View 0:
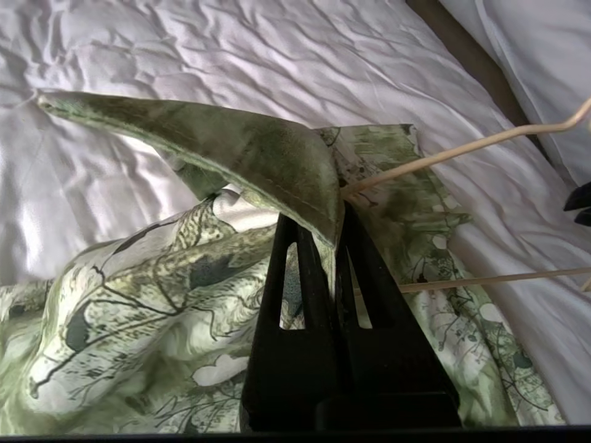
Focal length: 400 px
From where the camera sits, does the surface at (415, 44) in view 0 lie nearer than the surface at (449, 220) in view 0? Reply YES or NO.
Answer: NO.
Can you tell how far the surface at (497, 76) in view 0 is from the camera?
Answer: 43.7 in.
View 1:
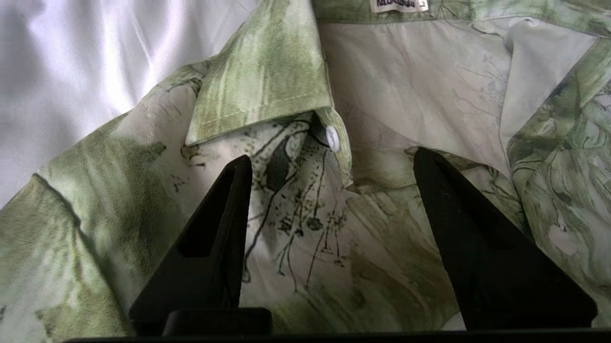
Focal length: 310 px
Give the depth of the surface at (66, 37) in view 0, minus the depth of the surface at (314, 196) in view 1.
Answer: 12.5 in.
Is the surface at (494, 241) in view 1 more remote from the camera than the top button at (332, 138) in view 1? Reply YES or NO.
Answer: NO.
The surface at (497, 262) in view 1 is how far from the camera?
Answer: 3.1 in.
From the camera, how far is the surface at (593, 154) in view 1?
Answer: 10.7 in.
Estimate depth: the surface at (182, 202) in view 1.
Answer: 5.0 in.
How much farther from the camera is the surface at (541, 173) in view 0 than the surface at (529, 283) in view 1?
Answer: 19.4 in.
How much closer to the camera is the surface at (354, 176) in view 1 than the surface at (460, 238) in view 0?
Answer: 12.2 in.
